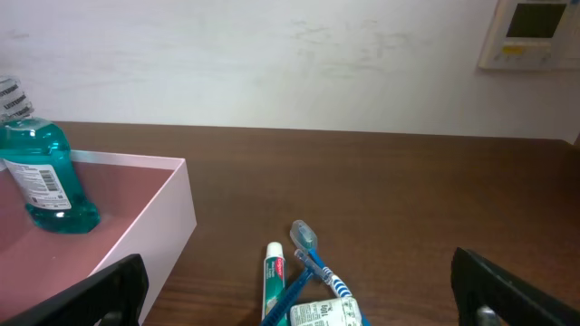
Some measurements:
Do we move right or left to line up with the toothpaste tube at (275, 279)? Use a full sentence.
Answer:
From the hand's current position, the toothpaste tube at (275, 279) is to the left.
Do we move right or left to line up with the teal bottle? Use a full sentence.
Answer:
From the hand's current position, the teal bottle is to the left.
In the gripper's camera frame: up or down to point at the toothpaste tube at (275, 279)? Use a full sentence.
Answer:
For pointing at the toothpaste tube at (275, 279), the required shift in the wrist image is down.
